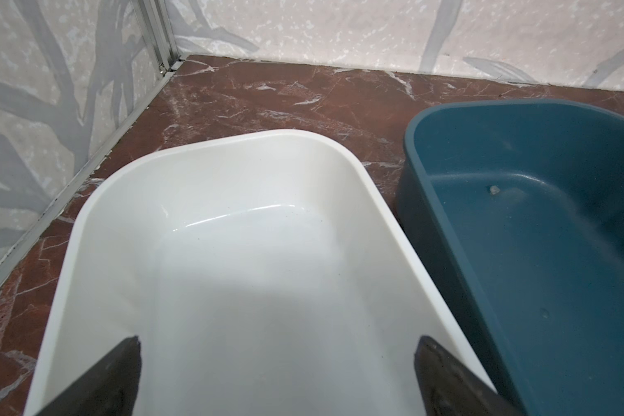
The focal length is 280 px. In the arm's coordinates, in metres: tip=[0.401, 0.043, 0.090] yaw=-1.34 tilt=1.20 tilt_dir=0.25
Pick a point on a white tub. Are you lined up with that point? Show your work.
White tub: pixel (242, 254)
Where the gripper would land if lowered vertically: (279, 395)
Error right in the image ≈ -0.026 m
Error up in the image ≈ 0.080 m
Image right, in the arm's axes = (cos(yaw), sin(yaw)) = (cos(-1.34), sin(-1.34)) = (0.229, -0.973)
Image up, in the arm's axes = (-sin(yaw), cos(yaw)) = (0.973, 0.229)
Move = error right × image right + error up × image up = -0.026 × (0.229, -0.973) + 0.080 × (0.973, 0.229) = (0.072, 0.044) m
Goal = tip + move = (0.401, 0.043) + (0.072, 0.044) = (0.473, 0.087) m
Length of the move = √(0.072² + 0.044²) = 0.084 m
Lined up (within 0.02 m)? 0.084 ≥ 0.02, so no
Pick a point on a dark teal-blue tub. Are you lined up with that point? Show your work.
Dark teal-blue tub: pixel (546, 256)
Where the gripper would land if lowered vertically: (279, 395)
Error right in the image ≈ 0.189 m
Error up in the image ≈ 0.074 m
Image right, in the arm's axes = (cos(yaw), sin(yaw)) = (cos(-1.34), sin(-1.34)) = (0.229, -0.973)
Image up, in the arm's axes = (-sin(yaw), cos(yaw)) = (0.973, 0.229)
Move = error right × image right + error up × image up = 0.189 × (0.229, -0.973) + 0.074 × (0.973, 0.229) = (0.115, -0.167) m
Goal = tip + move = (0.401, 0.043) + (0.115, -0.167) = (0.516, -0.124) m
Length of the move = √(0.115² + (-0.167)²) = 0.203 m
Lined up (within 0.02 m)? 0.203 ≥ 0.02, so no
